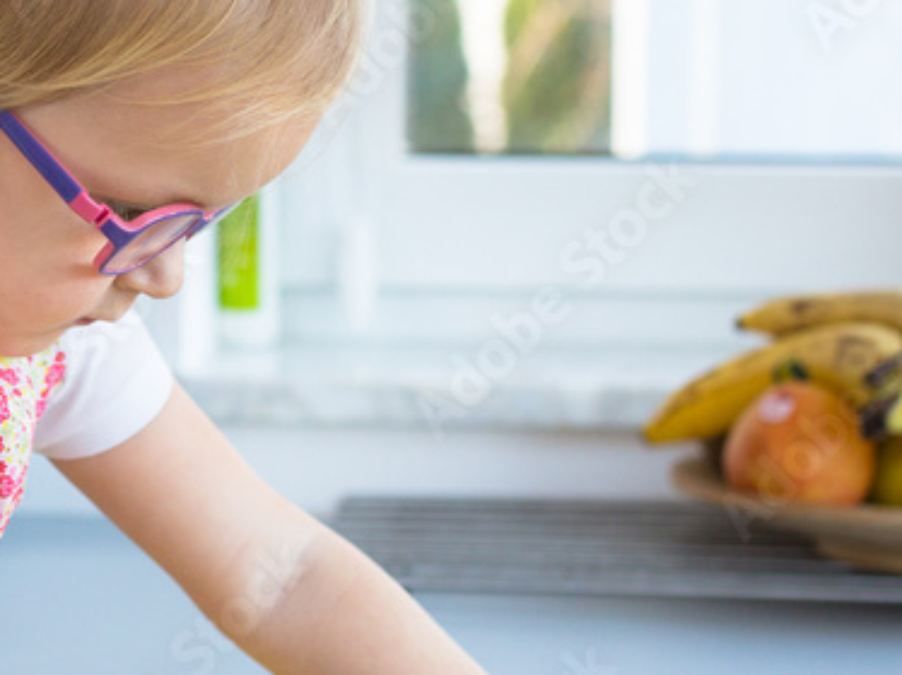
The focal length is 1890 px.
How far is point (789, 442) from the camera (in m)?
1.16
